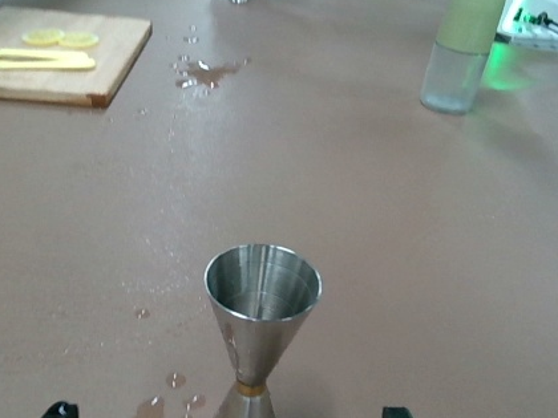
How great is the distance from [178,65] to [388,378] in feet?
1.845

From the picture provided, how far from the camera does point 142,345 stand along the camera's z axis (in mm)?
317

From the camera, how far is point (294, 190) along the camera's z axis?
493 mm

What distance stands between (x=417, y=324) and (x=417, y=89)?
502 mm

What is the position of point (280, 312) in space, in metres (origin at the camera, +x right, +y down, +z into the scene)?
(0.001, 0.046, 0.230)

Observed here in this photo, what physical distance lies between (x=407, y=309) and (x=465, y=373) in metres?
0.061

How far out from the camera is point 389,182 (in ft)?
1.735

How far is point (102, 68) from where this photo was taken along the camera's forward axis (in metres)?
0.648

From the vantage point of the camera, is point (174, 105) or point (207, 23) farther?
point (207, 23)

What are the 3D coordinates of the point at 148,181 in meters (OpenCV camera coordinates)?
(-0.121, -0.026, 0.474)

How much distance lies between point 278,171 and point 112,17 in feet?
1.653

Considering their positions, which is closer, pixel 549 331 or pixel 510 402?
pixel 510 402

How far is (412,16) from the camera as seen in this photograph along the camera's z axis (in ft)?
3.954

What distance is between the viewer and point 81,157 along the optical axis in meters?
0.496

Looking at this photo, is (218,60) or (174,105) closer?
(174,105)

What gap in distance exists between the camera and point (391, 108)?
70.3 centimetres

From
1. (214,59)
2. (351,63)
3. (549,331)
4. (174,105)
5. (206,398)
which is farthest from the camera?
(351,63)

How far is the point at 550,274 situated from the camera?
433 millimetres

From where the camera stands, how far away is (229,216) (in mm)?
444

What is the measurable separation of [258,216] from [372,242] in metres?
0.100

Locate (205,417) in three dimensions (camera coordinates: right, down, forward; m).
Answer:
(-0.041, 0.116, 0.282)

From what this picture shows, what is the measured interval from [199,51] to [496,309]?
0.602m

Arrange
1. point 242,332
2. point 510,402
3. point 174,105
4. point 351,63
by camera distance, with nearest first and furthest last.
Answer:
point 242,332
point 510,402
point 174,105
point 351,63
